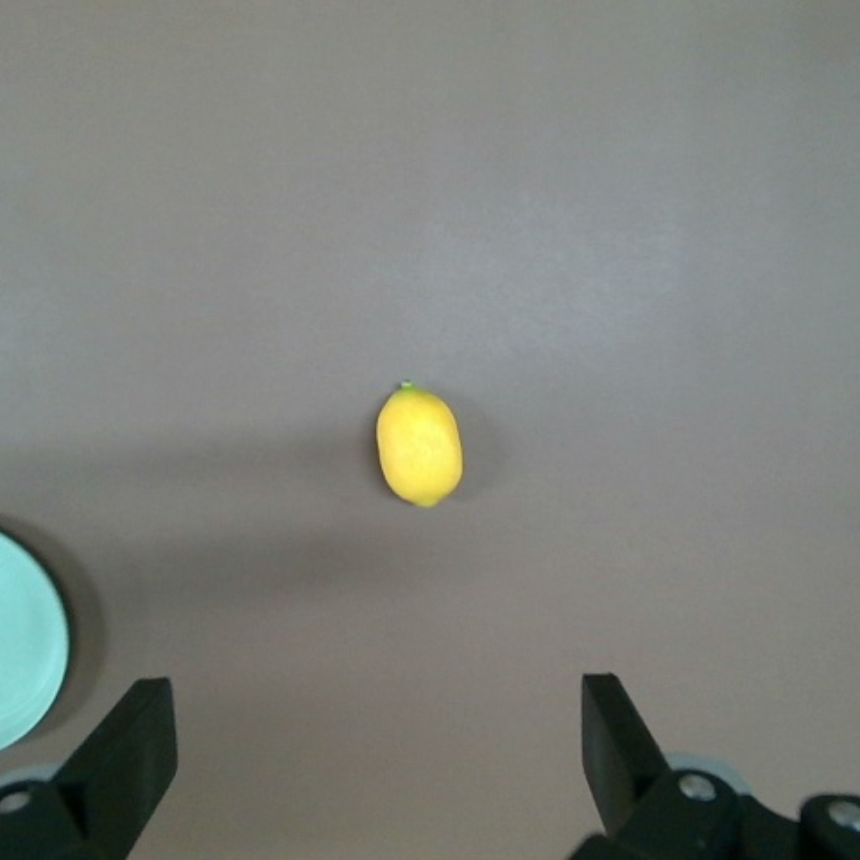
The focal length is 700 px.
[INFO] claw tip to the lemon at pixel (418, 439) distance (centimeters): 32.9
